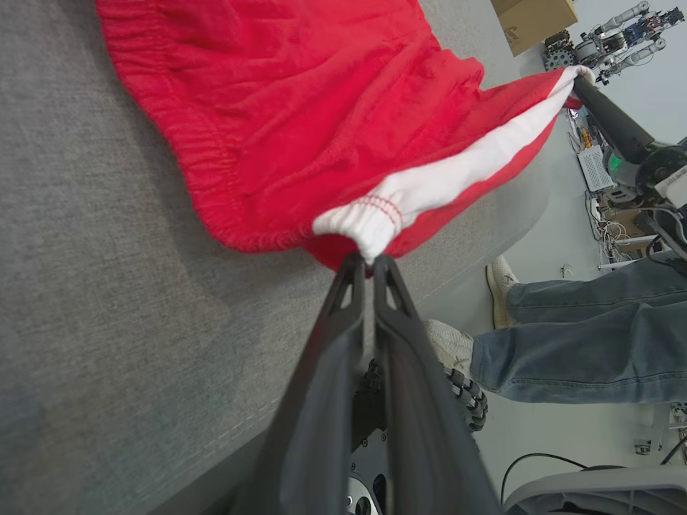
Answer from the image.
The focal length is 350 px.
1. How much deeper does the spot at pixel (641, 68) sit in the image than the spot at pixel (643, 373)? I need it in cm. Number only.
189.9
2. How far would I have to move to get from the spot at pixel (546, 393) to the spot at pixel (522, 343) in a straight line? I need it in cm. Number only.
9.1
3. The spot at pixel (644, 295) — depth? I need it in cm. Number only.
59.6
